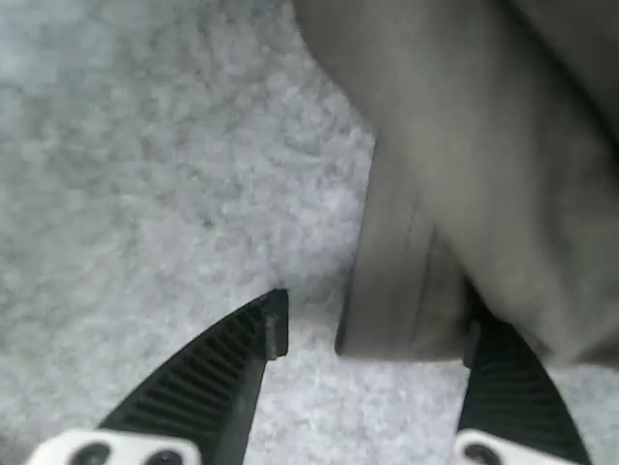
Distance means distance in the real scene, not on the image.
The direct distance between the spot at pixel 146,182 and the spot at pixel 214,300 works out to 3.8 centimetres.
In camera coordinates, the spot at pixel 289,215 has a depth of 10.8 centimetres.
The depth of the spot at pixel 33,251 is 11.8 centimetres.
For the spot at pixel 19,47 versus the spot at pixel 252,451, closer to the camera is the spot at pixel 19,47.
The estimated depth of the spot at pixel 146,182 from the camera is 10.6 centimetres.
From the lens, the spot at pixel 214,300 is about 12.4 centimetres away.
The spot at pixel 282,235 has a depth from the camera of 11.1 centimetres.
